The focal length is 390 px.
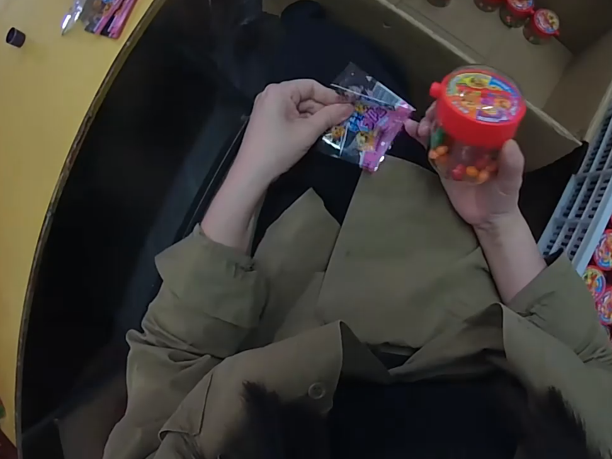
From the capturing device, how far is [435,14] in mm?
755

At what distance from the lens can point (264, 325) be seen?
0.43m

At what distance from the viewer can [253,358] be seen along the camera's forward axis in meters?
0.22

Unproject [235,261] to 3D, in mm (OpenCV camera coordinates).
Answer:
(-67, 30, 359)

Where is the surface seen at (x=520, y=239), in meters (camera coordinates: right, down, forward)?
(0.201, 0.013, 0.328)

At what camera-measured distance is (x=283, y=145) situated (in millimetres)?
331

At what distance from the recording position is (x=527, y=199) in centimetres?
79.3

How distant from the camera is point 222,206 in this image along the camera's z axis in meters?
0.35

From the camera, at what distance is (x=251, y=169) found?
338 mm

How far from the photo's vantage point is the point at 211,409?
0.20 meters

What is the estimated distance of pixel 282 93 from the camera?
333mm

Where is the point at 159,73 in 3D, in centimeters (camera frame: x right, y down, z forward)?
(-34.3, -32.3, 77.1)
